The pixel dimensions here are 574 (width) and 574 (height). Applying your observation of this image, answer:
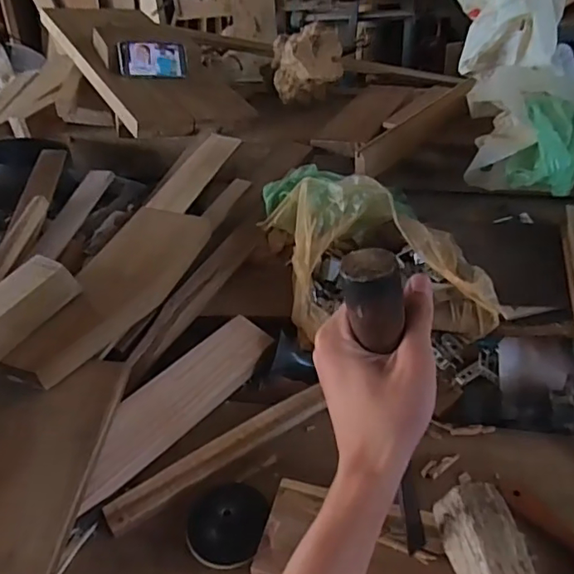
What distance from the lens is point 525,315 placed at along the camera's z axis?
691 mm

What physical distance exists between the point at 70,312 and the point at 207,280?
0.661ft

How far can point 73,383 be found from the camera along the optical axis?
0.611 m

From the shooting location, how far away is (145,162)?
1.280m

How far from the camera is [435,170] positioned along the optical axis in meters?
1.079

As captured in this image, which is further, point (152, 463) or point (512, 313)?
point (512, 313)

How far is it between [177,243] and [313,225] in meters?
0.200

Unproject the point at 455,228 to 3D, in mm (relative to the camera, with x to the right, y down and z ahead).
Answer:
(275, -95, 853)

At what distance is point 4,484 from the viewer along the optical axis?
53.0 centimetres

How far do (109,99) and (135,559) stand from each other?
88.2 centimetres

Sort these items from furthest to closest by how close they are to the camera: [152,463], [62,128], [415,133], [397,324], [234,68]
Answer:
1. [234,68]
2. [62,128]
3. [415,133]
4. [152,463]
5. [397,324]

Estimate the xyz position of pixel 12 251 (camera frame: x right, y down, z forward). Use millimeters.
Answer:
(-408, -52, 780)

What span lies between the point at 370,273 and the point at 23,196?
2.551ft

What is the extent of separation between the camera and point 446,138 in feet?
3.472

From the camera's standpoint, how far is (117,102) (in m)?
1.064

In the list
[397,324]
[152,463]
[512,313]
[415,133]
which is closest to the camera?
[397,324]

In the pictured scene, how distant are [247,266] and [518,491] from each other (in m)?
0.468

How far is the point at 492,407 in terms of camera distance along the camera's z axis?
0.633 m

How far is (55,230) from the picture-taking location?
82.7cm

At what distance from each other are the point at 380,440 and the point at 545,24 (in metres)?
0.811

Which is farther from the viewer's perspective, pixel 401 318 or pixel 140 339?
pixel 140 339

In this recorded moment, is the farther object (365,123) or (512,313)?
(365,123)

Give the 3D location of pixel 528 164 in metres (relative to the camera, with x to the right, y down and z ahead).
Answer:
(0.383, -0.194, 0.830)
